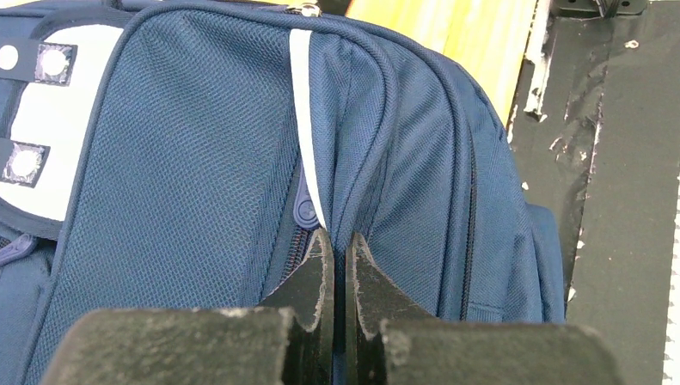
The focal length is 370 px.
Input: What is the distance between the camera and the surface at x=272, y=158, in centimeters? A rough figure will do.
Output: The camera is separated from the surface at x=272, y=158 by 16 centimeters.
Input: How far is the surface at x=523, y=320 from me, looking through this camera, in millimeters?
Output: The range from the camera to the surface at x=523, y=320 is 163 millimeters.
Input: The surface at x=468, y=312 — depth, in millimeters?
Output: The surface at x=468, y=312 is at a depth of 155 millimeters.
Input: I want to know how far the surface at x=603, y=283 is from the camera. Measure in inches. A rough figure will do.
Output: The distance between the lens and the surface at x=603, y=283 is 9 inches.
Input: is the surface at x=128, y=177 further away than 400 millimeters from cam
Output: Nope
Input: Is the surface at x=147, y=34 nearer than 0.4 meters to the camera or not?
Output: Yep
